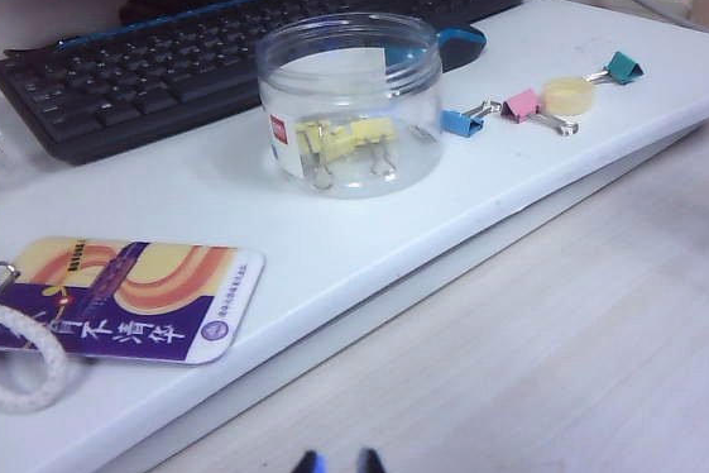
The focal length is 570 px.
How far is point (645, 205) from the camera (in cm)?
38.6
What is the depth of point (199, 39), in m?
0.44
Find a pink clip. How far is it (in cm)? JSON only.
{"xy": [522, 105], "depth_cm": 36.9}
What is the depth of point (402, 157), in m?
0.32
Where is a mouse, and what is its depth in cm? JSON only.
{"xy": [463, 42], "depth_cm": 43.0}
